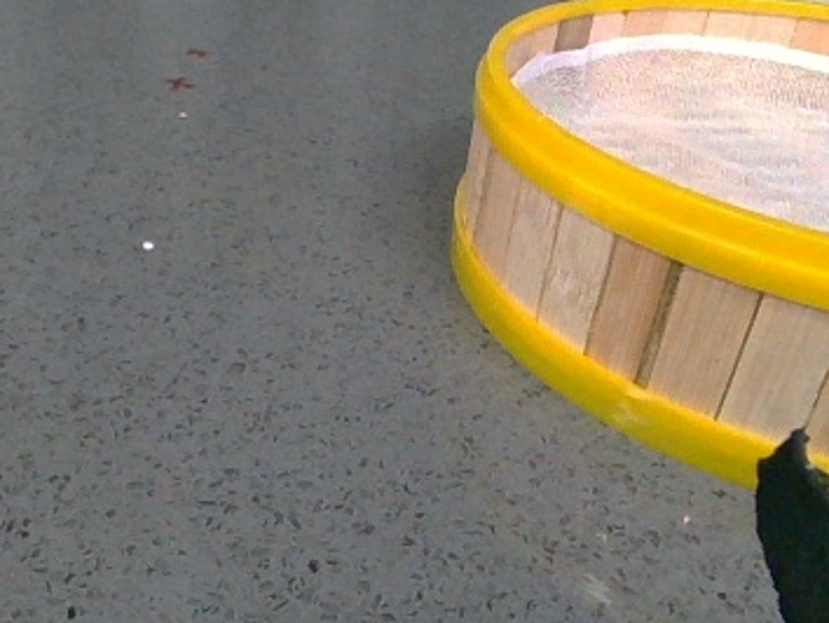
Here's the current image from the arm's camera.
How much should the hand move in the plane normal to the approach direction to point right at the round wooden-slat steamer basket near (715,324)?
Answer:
Right 0.094 m, down 0.047 m.
